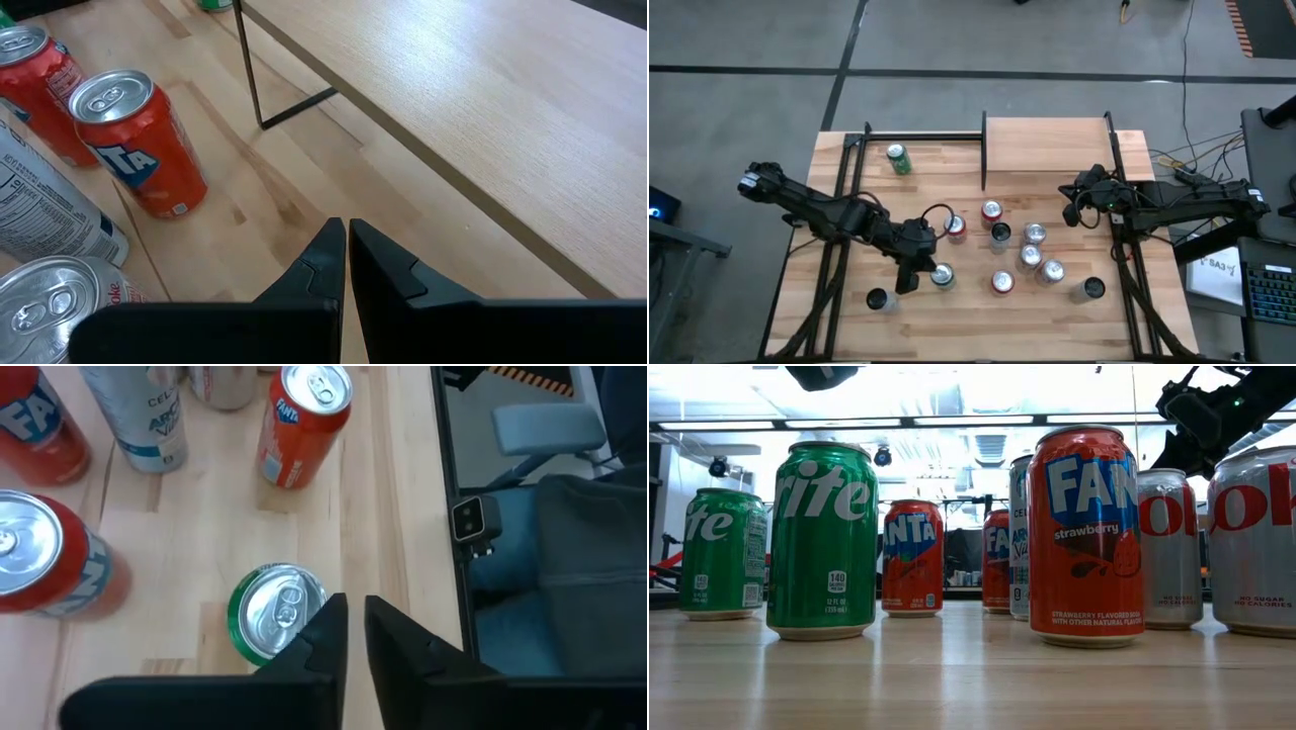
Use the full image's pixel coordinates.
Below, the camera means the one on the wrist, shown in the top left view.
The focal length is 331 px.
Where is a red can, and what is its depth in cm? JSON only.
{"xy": [136, 141], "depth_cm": 22.1}
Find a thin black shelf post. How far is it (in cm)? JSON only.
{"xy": [248, 61], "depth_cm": 29.7}
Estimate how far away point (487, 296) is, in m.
0.264
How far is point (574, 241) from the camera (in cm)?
13.3
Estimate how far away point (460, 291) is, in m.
0.062
